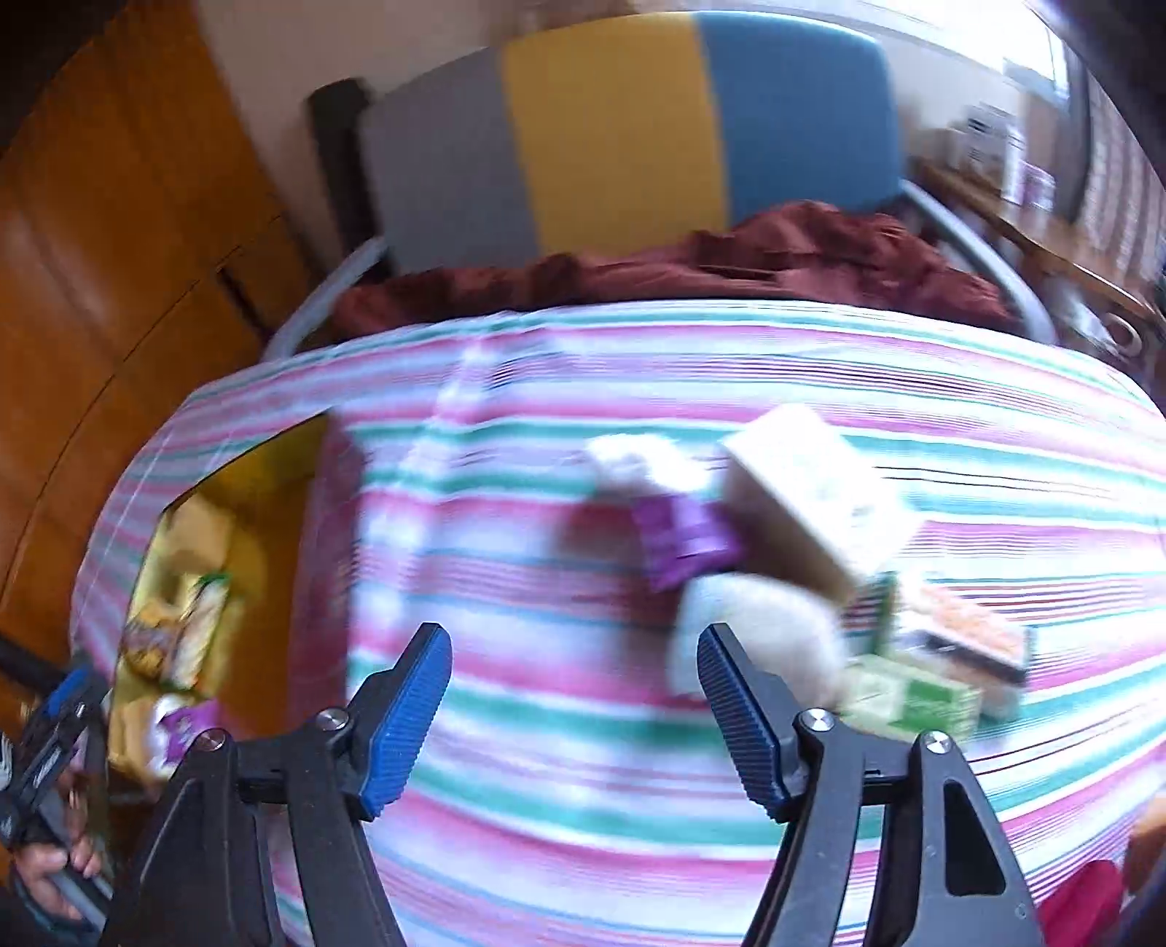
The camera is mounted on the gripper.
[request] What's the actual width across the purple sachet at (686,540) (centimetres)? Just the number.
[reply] 4.2
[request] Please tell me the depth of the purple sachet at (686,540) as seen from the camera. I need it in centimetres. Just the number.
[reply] 19.6
